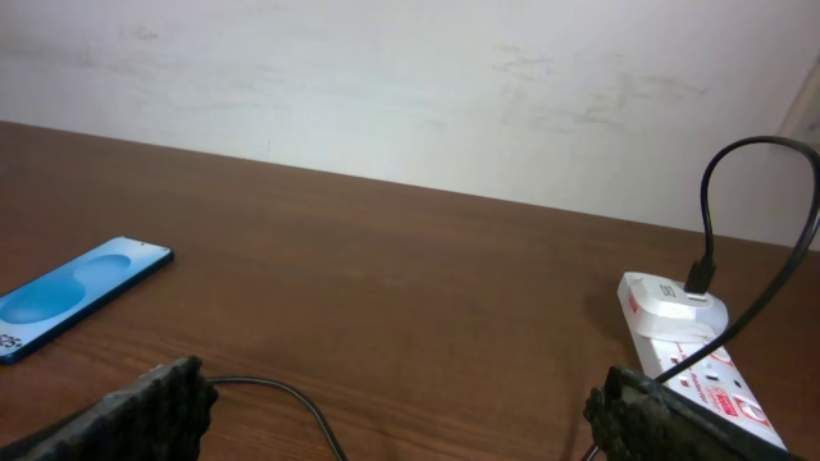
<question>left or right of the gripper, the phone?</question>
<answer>The lateral correction needed for the phone is to the left.</answer>
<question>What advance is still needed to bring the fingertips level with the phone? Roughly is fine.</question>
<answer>The approach-axis offset between the TCP and the phone is 204 mm.</answer>
